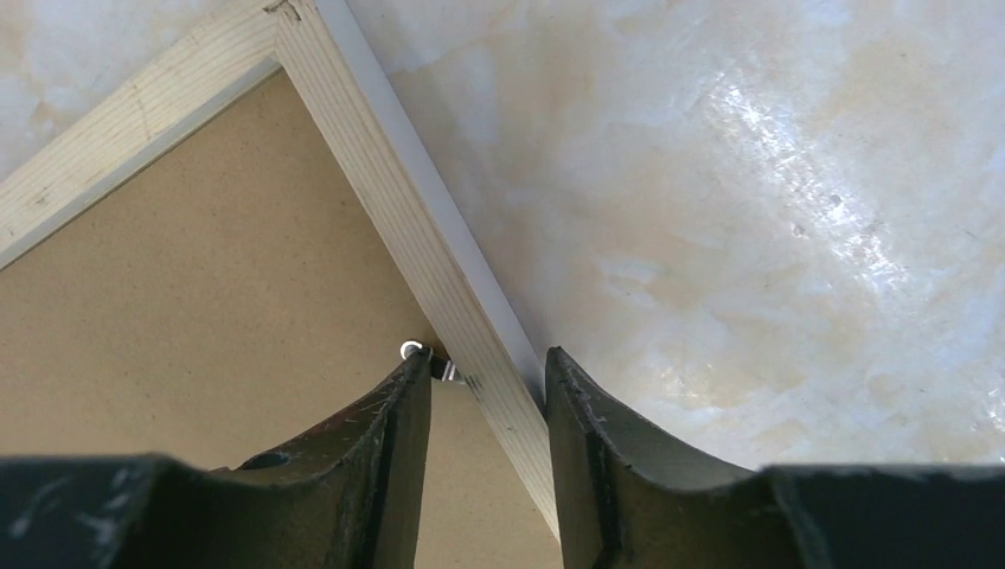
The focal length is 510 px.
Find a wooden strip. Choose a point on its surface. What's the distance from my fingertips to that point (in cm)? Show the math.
Where the fingertips would meet: at (489, 358), depth ≈ 14.9 cm
Wooden strip: at (340, 82), depth ≈ 12.6 cm
Ahead = object depth - fingertip depth = 12.6 - 14.9 = -2.3 cm
Right of the fingertips ≈ -3.6 cm
Down from the fingertips ≈ -7.1 cm
Distance = √(ahead² + right² + down²) = √((-2.3)² + (-3.6)² + (-7.1)²) = 8.3 cm
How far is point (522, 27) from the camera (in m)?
0.128
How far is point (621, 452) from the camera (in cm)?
7.6
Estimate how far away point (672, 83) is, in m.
0.126
